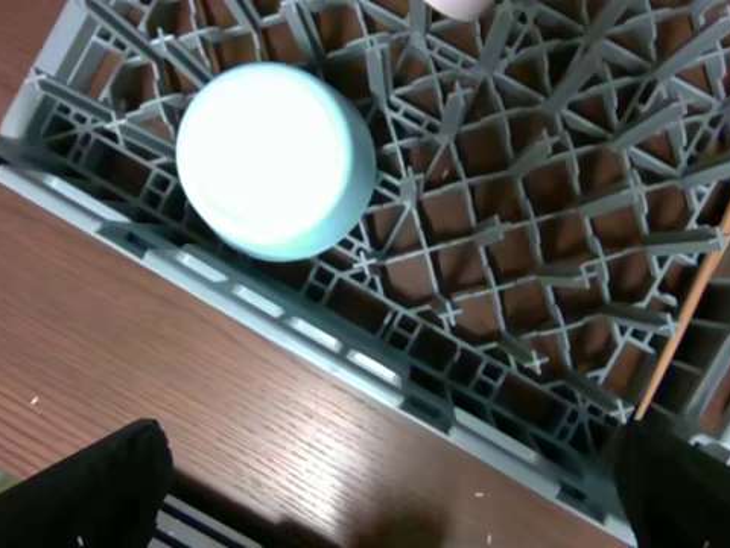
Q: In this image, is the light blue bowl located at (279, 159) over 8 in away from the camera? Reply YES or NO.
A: YES
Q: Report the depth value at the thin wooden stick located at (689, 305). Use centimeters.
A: 32.2 cm
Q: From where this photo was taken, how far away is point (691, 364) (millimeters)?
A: 305 mm
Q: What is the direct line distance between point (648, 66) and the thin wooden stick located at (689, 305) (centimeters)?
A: 16.6 cm
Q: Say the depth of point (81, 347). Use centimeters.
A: 37.8 cm
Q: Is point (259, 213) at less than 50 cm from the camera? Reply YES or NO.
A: YES
